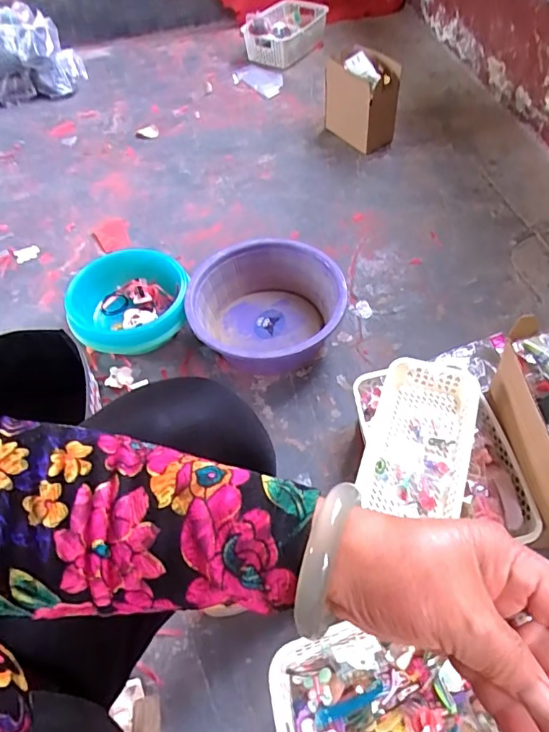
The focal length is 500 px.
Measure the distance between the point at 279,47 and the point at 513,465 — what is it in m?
1.375

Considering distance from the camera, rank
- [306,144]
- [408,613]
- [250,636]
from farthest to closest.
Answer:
1. [306,144]
2. [250,636]
3. [408,613]

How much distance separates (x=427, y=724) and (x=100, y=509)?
17.39 inches

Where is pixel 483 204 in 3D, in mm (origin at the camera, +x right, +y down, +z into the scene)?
(498, -384, 1192)

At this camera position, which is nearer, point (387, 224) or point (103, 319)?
point (103, 319)

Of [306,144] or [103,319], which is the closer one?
[103,319]

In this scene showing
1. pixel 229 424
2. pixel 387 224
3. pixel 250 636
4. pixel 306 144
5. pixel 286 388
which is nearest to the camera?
pixel 229 424

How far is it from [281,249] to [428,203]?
0.434 m

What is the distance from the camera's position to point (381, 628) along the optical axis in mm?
215

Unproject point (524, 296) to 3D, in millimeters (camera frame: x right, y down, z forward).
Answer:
(510, -142, 1019)

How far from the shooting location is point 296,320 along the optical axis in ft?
3.325

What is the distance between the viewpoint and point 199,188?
135.0 centimetres

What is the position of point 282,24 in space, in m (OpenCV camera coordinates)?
(0.026, -1.072, 1.568)

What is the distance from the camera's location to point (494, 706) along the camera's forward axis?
220 mm

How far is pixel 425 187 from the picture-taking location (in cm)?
123.5

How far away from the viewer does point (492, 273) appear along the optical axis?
1.041 m

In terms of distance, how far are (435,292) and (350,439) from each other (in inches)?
15.57

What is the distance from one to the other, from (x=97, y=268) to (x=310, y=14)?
3.949 feet

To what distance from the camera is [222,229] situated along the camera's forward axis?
49.10 inches

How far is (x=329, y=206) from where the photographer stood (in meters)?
1.213

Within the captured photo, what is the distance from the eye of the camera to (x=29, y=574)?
254mm

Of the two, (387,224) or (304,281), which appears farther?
(387,224)

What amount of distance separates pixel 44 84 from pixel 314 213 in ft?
5.058
